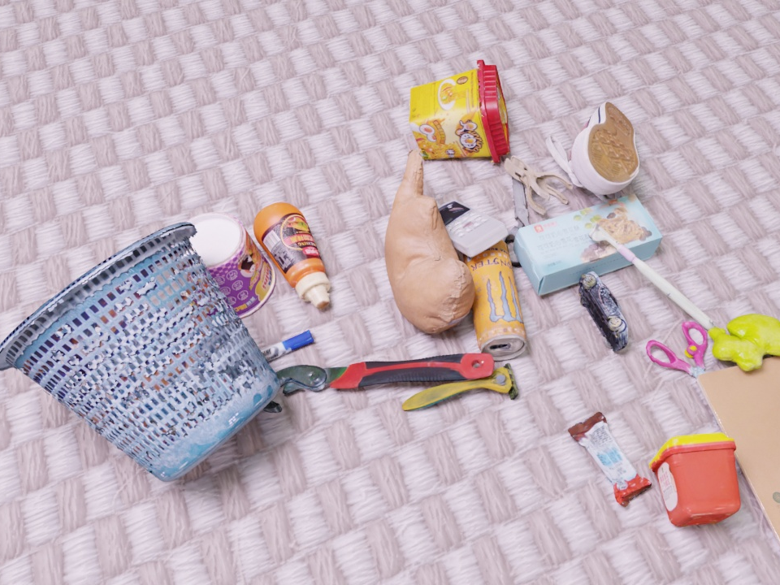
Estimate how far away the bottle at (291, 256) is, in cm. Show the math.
Edges: (262, 209), (330, 305)
True size: about 14.6 cm
Apparent size = sqrt((330 - 262)^2 + (305 - 209)^2) = 118 px
Focal length: about 750 px
Distance = focal length * true size / apparent size = 750 * 14.6 / 118 = 92.8 cm
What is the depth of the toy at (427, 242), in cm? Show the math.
Edges: (406, 163), (469, 312)
True size: about 19.4 cm
Apparent size = sqrt((469 - 406)^2 + (312 - 163)^2) = 162 px
Distance = focal length * true size / apparent size = 750 * 19.4 / 162 = 89.8 cm
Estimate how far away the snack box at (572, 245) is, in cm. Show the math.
Edges: (520, 265), (653, 221)
True size: about 17.5 cm
Apparent size = sqrt((653 - 520)^2 + (265 - 221)^2) = 140 px
Distance = focal length * true size / apparent size = 750 * 17.5 / 140 = 93.8 cm
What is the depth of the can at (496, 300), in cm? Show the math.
Edges: (484, 250), (506, 359)
True size: about 13.4 cm
Apparent size = sqrt((506 - 484)^2 + (359 - 250)^2) = 111 px
Distance = focal length * true size / apparent size = 750 * 13.4 / 111 = 90.5 cm
